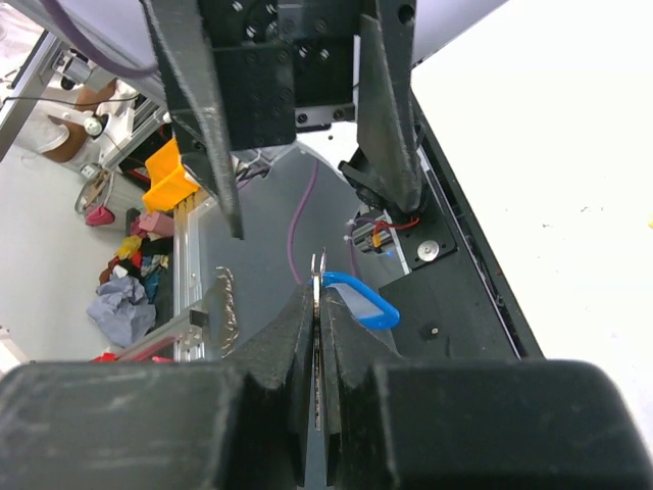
Q1. I'm trying to tell which is farther from the camera, the point at <107, 329> or the point at <552, 203>. Reply in plain English.
A1. The point at <107, 329> is further.

Q2. What's the camera depth reading for the point at <18, 292>, in meters? Roughly is fine. Reply in plain English.
A2. It's 2.02 metres away.

Q3. camera distance: the point at <484, 47> less than the point at <424, 313>?
A3. no

